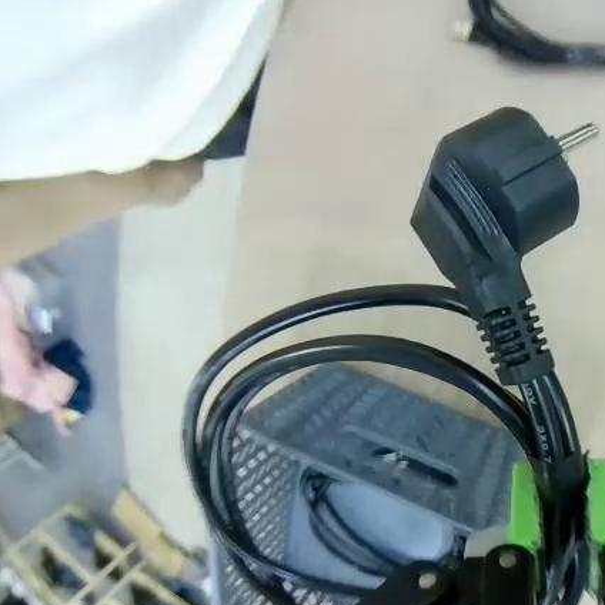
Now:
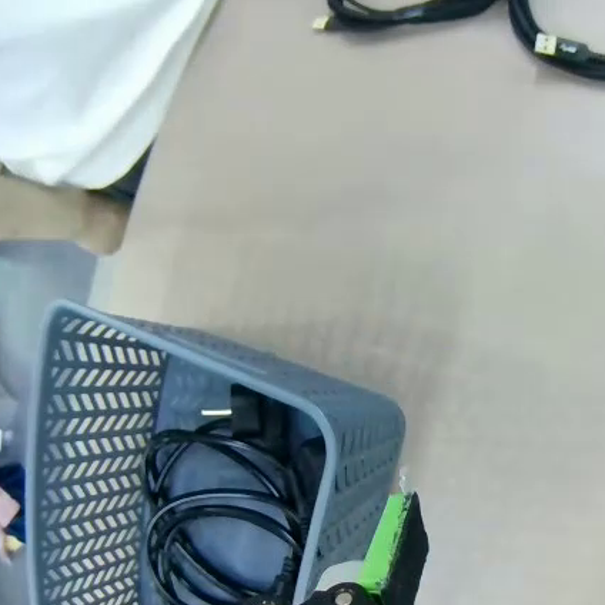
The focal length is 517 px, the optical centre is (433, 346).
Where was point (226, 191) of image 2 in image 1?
[359, 233]
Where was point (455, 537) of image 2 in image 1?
hidden
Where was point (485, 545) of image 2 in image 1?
hidden
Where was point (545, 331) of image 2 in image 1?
out of view
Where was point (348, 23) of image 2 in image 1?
[505, 47]
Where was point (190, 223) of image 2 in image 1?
[318, 260]
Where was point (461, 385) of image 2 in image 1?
[604, 449]
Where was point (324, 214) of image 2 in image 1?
hidden
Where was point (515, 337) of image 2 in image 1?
out of view
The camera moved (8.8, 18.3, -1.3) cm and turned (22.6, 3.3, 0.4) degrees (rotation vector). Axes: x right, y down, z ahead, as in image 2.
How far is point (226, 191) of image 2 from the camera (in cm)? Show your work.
Same point in image 1: (359, 233)
Lens distortion: too large to triangulate
Depth: about 36.9 cm
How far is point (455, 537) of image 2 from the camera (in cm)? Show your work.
Same point in image 1: hidden, so can't triangulate
Depth: about 32.0 cm
